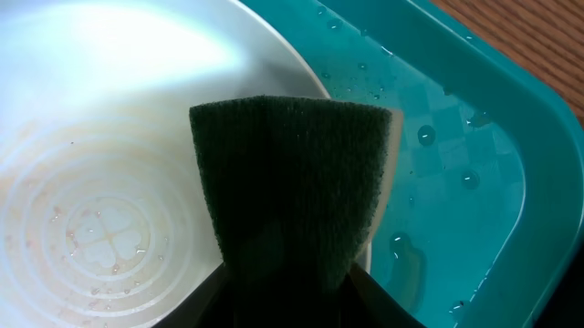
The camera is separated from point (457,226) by 12.6 centimetres.
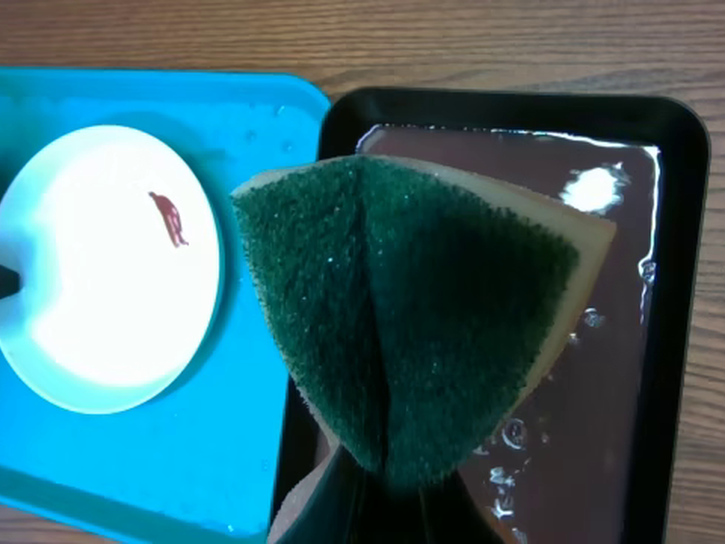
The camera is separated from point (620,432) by 24.7 centimetres.
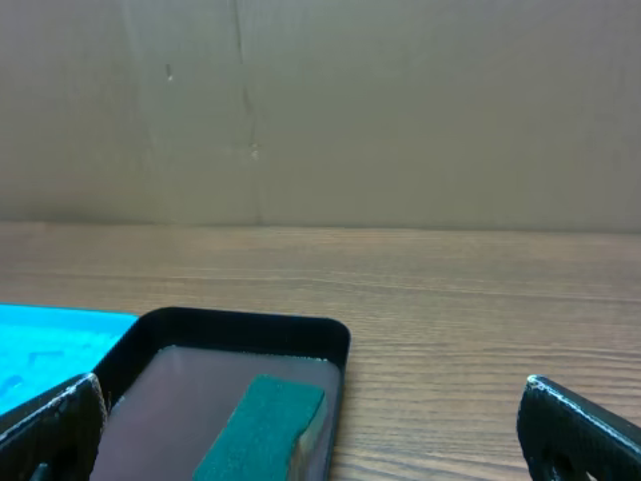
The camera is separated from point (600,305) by 44.3 centimetres.
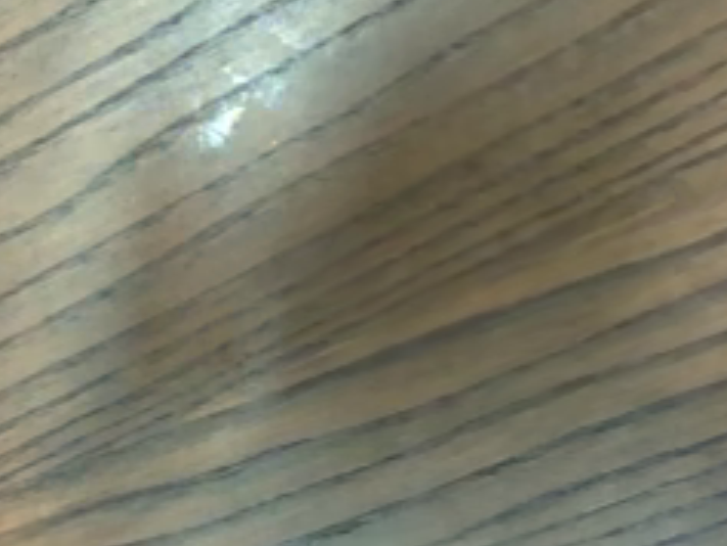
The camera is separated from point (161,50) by 17.6 centimetres.
